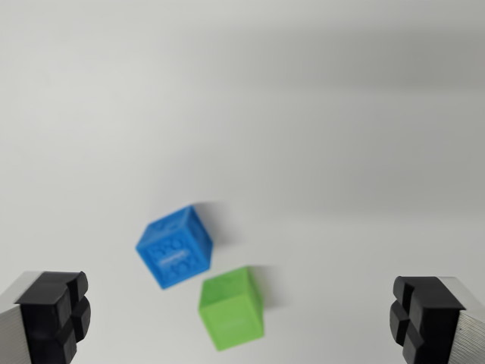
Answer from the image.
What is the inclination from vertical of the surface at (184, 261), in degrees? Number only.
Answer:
88
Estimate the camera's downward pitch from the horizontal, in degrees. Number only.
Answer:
72
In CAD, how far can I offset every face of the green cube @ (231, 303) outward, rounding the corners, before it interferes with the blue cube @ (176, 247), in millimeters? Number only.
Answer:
32
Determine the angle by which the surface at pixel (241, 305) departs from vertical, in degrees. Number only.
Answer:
85
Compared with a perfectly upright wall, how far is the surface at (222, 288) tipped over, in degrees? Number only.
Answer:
1
